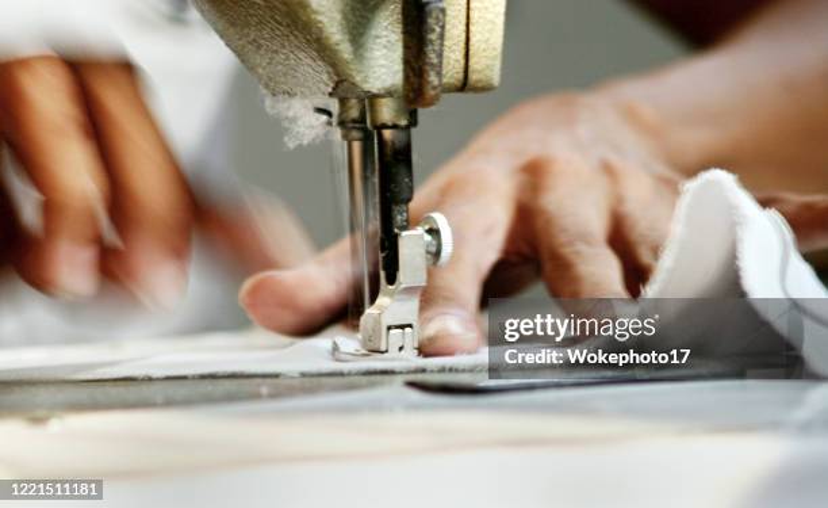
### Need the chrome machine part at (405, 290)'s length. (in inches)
around 1.4in

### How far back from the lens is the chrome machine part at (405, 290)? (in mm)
around 450mm

